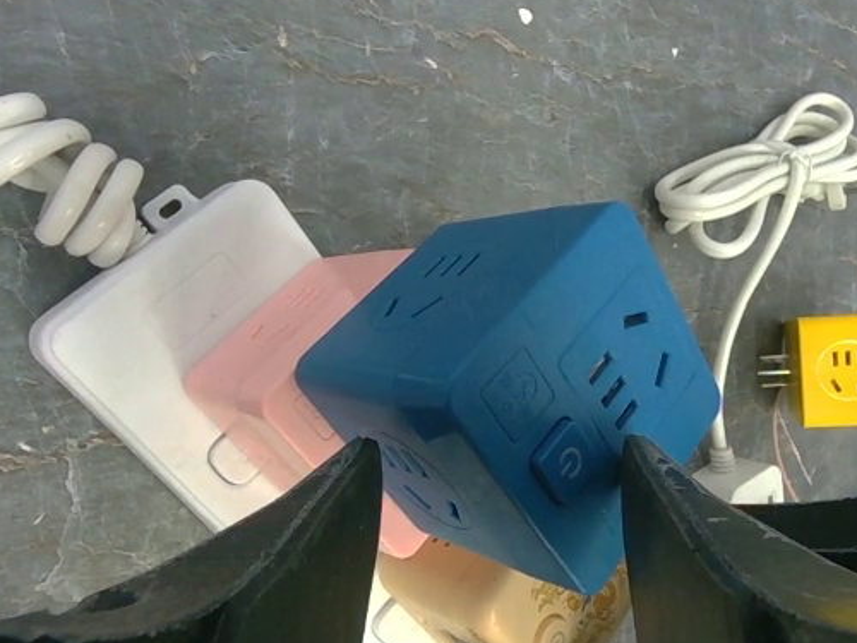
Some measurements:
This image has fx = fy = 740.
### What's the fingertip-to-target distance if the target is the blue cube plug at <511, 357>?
I estimate 2.8 cm.

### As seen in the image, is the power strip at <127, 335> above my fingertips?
Yes.

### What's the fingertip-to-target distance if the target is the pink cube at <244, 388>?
I estimate 7.4 cm.

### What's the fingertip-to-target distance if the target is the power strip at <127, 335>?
I estimate 11.4 cm.

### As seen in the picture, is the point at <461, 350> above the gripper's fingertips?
Yes.

